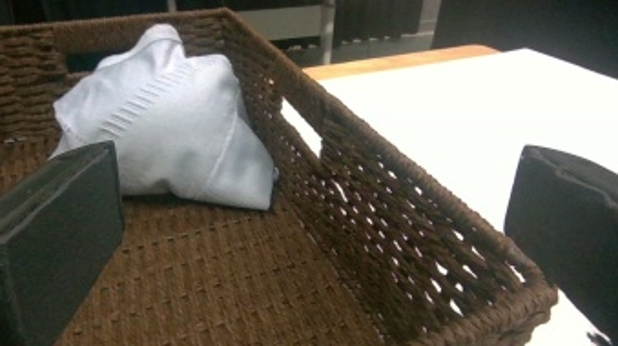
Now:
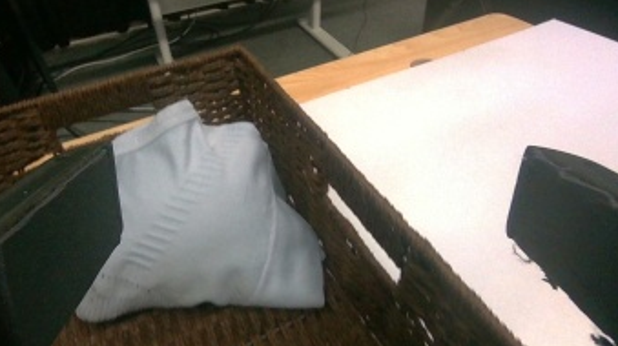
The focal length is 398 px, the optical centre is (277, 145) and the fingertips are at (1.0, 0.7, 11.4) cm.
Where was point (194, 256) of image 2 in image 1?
[158, 131]
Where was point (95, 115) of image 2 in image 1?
[99, 46]
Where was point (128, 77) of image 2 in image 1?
[131, 18]
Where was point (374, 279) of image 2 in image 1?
[307, 167]
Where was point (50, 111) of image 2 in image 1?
[62, 35]
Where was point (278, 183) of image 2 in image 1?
[242, 108]
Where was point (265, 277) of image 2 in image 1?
[218, 168]
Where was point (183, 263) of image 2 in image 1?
[147, 135]
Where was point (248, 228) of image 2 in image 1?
[208, 121]
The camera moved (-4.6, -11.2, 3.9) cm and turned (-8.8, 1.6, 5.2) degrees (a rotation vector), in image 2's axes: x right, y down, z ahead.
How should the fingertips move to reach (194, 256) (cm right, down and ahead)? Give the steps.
Same point in image 1: (158, 131)
Lens distortion: small
Without the rotation = (158, 131) rotated by (8.8, -1.6, -5.2) degrees = (140, 80)
Disparity in y = 80 − 256 = -176 px
Pixels from centre = 80 − 145 = -65 px
Depth = (focal length × move down − pixels from centre × move ahead) / disparity = (398 × (-11.2) − (-65) × 3.9) / (-176) = (-4457.6 − (-253.5)) / (-176) = -4204.1 / (-176) = 23.9 cm
Right of the camera = (x − centre x) × depth / focal length = (194 − 277) × 23.9 / 398 = -5.0 cm
Down from the camera = (y − centre y) × depth / focal length = (256 − 145) × 23.9 / 398 = 6.7 cm
From the fingertips = (right, down, depth) − fingertips = (-5.0, 6.7, 23.9) − (1.0, 0.7, 11.4) = (-6.0, 6.0, 12.5) cm
If I closed now, would that point be between the fingertips? no
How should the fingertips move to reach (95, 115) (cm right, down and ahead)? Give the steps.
Same point in image 1: (99, 46)
Lens distortion: small
Without the rotation = (99, 46) rotated by (8.8, -1.6, -5.2) degrees = (65, -5)
Disparity in y = -5 − 115 = -120 px
Pixels from centre = -5 − 145 = -150 px
Depth = (focal length × move down − pixels from centre × move ahead) / disparity = (398 × (-11.2) − (-150) × 3.9) / (-120) = (-4457.6 − (-585)) / (-120) = -3872.6 / (-120) = 32.3 cm
Right of the camera = (x − centre x) × depth / focal length = (95 − 277) × 32.3 / 398 = -14.8 cm
Down from the camera = (y − centre y) × depth / focal length = (115 − 145) × 32.3 / 398 = -2.4 cm
From the fingertips = (right, down, depth) − fingertips = (-14.8, -2.4, 32.3) − (1.0, 0.7, 11.4) = (-15.8, -3.1, 20.9) cm
If I closed now, would that point be between the fingertips? no
